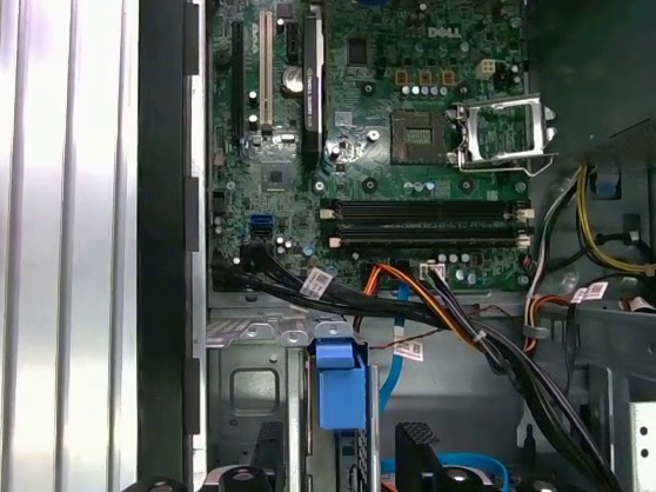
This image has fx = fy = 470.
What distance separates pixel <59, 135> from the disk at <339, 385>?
about 30.8 cm

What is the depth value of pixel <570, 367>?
about 29.5 cm

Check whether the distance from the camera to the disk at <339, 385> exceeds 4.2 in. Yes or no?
yes

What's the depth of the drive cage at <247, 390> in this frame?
about 35.9 cm

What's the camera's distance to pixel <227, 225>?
about 35.1 cm

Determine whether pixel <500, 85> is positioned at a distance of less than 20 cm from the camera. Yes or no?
no

